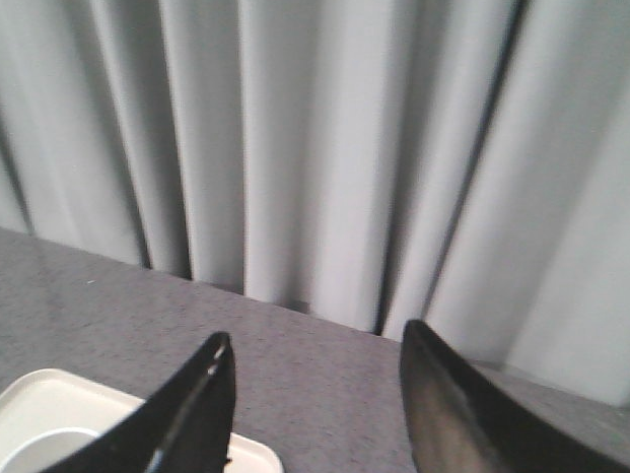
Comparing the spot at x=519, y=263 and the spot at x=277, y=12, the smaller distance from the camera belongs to the spot at x=277, y=12.
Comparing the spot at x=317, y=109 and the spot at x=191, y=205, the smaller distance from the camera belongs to the spot at x=317, y=109.
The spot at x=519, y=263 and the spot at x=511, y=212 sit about 81 millimeters from each other.
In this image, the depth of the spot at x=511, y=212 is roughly 523 millimeters.
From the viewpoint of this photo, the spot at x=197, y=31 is 535 millimeters away.
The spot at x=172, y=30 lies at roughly 527 millimeters from the camera.
